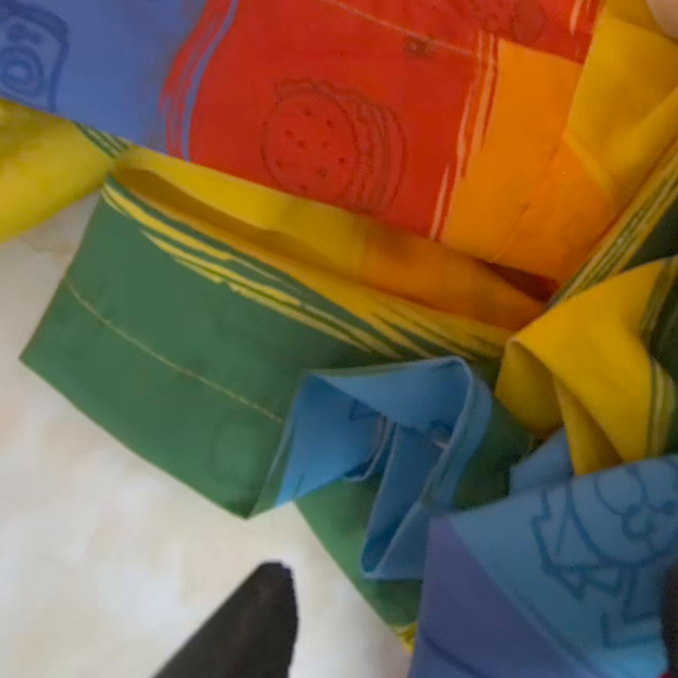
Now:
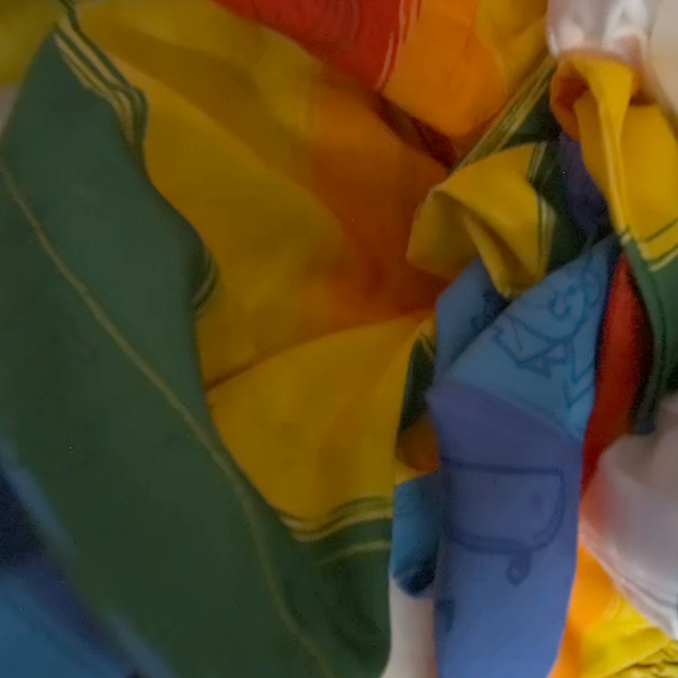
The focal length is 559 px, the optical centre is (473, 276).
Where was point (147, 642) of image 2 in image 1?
moved
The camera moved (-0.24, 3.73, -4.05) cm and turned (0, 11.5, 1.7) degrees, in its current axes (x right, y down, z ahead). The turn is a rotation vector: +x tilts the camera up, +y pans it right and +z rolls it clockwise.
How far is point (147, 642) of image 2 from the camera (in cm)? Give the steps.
Match in image 1: it moved, so can't triangulate
Depth ≈ 7.6 cm
